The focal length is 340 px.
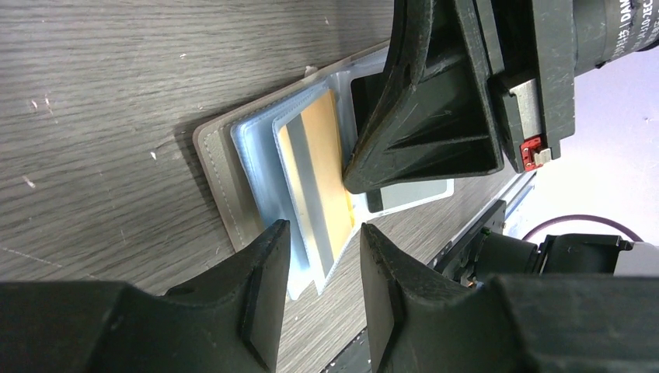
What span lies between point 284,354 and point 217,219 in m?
0.10

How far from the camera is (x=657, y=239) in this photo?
0.53 m

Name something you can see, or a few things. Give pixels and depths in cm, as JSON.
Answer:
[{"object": "tan-gold credit card", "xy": [322, 163], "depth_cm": 16.4}]

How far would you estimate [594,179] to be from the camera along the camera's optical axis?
0.56m

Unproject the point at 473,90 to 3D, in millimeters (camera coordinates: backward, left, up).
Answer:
(-137, -59, 40)

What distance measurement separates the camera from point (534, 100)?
12.0 cm

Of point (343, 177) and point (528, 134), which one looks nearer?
point (528, 134)

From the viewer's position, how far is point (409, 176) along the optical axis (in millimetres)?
176

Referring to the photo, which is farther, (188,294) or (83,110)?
(83,110)

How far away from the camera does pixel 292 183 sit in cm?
14.5

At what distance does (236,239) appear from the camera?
151mm

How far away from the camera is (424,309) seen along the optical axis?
0.05 m

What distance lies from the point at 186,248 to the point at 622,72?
622mm

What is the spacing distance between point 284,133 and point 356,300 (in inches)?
5.93

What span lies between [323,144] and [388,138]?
0.103 feet

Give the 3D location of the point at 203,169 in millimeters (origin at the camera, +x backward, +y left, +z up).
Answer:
(-133, 50, 8)

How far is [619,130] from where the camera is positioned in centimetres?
50.9
